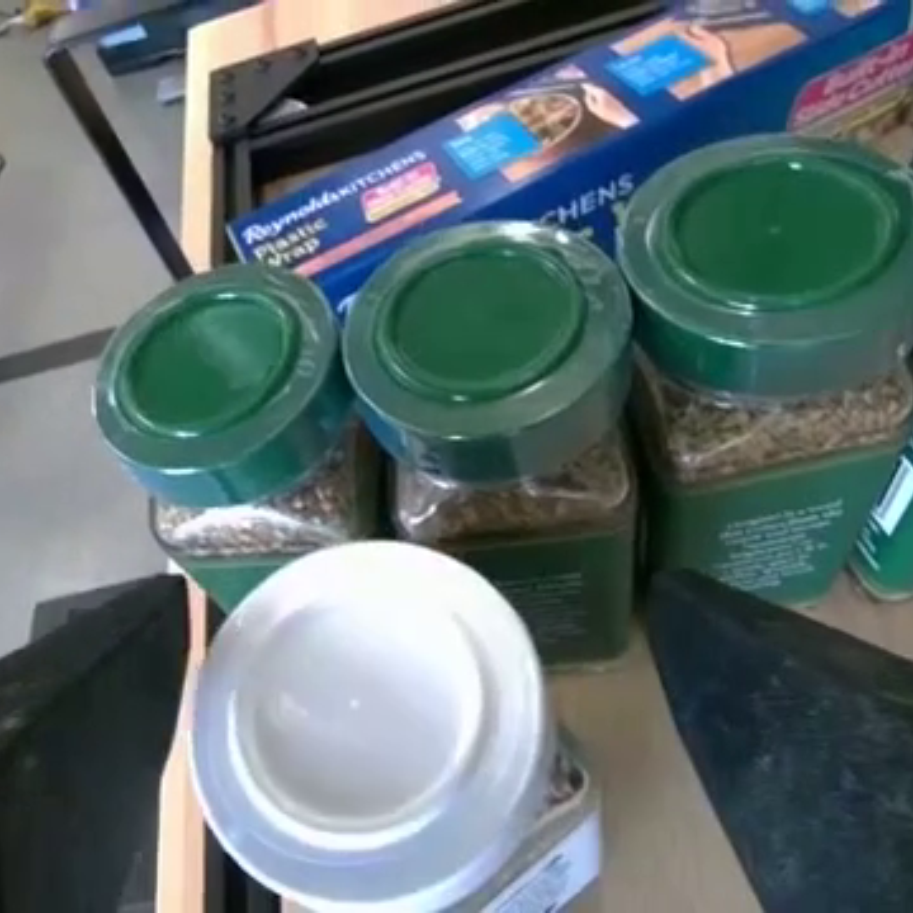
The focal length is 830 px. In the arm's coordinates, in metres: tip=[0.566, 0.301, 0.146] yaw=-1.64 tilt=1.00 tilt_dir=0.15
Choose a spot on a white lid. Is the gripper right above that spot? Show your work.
White lid: at (371, 701)
Going straight down, the gripper lands at: (421, 608)
Offset right in the image ≈ -0.003 m
Offset up in the image ≈ -0.016 m
Image right, in the arm's axes = (cos(yaw), sin(yaw)) = (cos(-1.64), sin(-1.64)) = (-0.069, -0.998)
Image up, in the arm's axes = (-sin(yaw), cos(yaw)) = (0.998, -0.069)
Move = offset right × image right + offset up × image up = -0.003 × (-0.069, -0.998) + (-0.016) × (0.998, -0.069) = (-0.016, 0.004) m
Target = tip + move = (0.566, 0.301) + (-0.016, 0.004) = (0.550, 0.305) m
Distance to move = √((-0.016)² + 0.004²) = 0.016 m
Lined up (within 0.02 m)? 0.016 < 0.02, so yes
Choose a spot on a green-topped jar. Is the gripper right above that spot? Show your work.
Green-topped jar: at (229, 427)
Going straight down, the gripper lands at: (421, 608)
Offset right in the image ≈ -0.027 m
Offset up in the image ≈ 0.032 m
Image right, in the arm's axes = (cos(yaw), sin(yaw)) = (cos(-1.64), sin(-1.64)) = (-0.069, -0.998)
Image up, in the arm's axes = (-sin(yaw), cos(yaw)) = (0.998, -0.069)
Move = offset right × image right + offset up × image up = -0.027 × (-0.069, -0.998) + 0.032 × (0.998, -0.069) = (0.034, 0.025) m
Target = tip + move = (0.566, 0.301) + (0.034, 0.025) = (0.600, 0.326) m
Distance to move = √(0.034² + 0.025²) = 0.042 m
Lined up (within 0.02 m)? 0.042 ≥ 0.02, so no
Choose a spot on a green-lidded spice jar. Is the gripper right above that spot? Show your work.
Green-lidded spice jar: at (782, 257)
Going straight down, the gripper lands at: (421, 608)
Offset right in the image ≈ 0.056 m
Offset up in the image ≈ 0.044 m
Image right, in the arm's axes = (cos(yaw), sin(yaw)) = (cos(-1.64), sin(-1.64)) = (-0.069, -0.998)
Image up, in the arm's axes = (-sin(yaw), cos(yaw)) = (0.998, -0.069)
Move = offset right × image right + offset up × image up = 0.056 × (-0.069, -0.998) + 0.044 × (0.998, -0.069) = (0.040, -0.059) m
Target = tip + move = (0.566, 0.301) + (0.040, -0.059) = (0.606, 0.242) m
Distance to move = √(0.040² + (-0.059)²) = 0.071 m
Lined up (within 0.02 m)? 0.071 ≥ 0.02, so no
